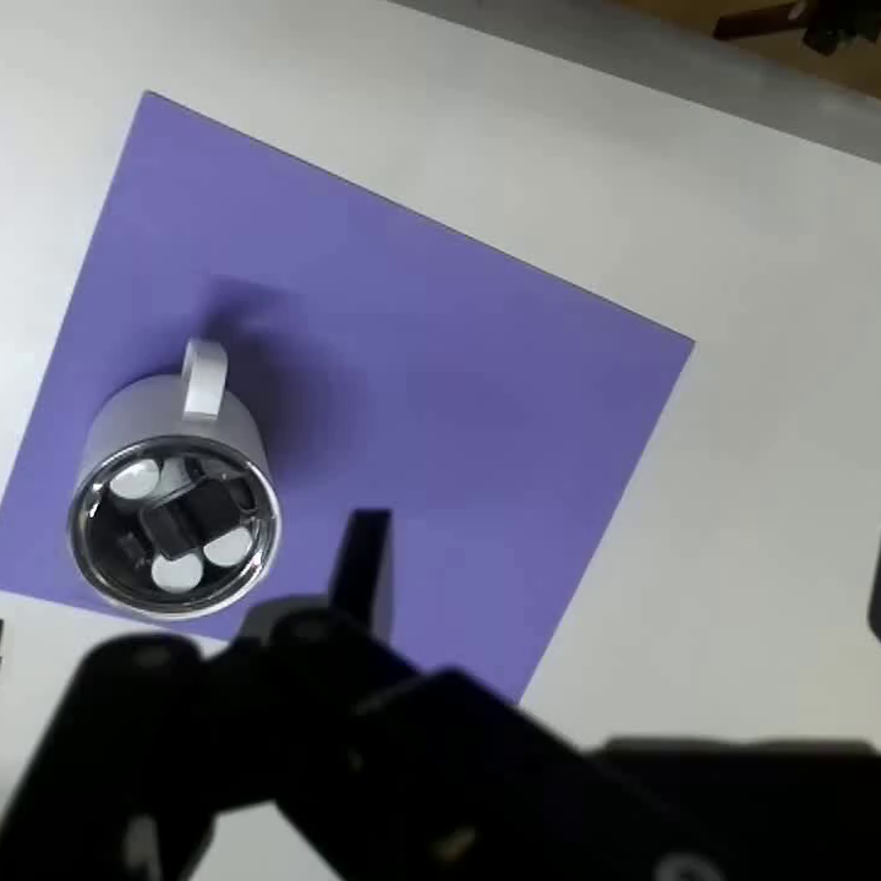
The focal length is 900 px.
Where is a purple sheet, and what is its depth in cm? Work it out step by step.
Location: (450, 387)
Endpoints: (58, 336), (603, 530)
Span in the image = √((603 − 58)² + (530 − 336)²) = 578 px
Physical span ≈ 32.6 cm
Distance = focal length × physical span ÷ span in the image = 900 × 32.6 ÷ 578 = 50.8 cm
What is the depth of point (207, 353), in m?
0.381
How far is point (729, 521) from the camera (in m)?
0.590
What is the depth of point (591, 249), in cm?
49.4
